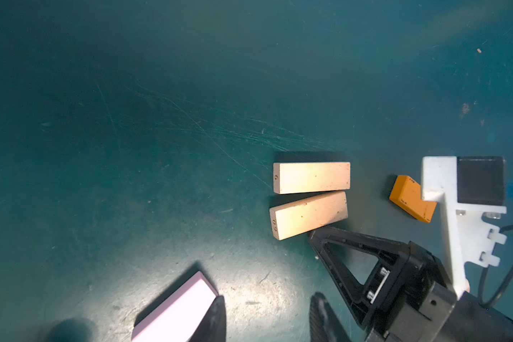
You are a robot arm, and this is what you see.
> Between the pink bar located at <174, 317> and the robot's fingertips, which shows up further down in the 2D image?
The pink bar located at <174, 317> is further down in the 2D image.
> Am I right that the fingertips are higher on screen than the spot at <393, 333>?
Yep.
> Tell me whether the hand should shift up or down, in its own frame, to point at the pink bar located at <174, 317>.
You'd move down.
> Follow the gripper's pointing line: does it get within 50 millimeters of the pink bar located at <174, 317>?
nope
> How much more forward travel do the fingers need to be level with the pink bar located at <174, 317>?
5.0 centimeters from the fingertips.
